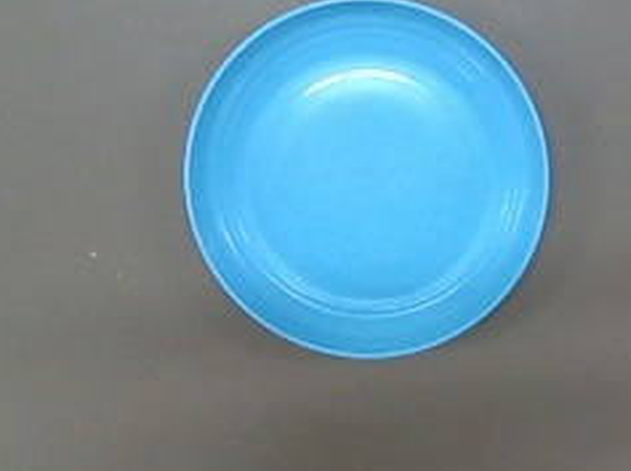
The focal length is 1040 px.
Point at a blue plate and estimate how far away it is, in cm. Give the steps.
Location: (368, 179)
Edge pixels: (182, 178), (549, 178)
Span in the image = 549 - 182 = 367 px
Physical span ≈ 20.0 cm
Depth = focal length · physical span / span in the image = 1040 · 20.0 / 367 = 56.7 cm
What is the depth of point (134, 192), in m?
0.585
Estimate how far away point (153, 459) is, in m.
0.613
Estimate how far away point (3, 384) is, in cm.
60.4
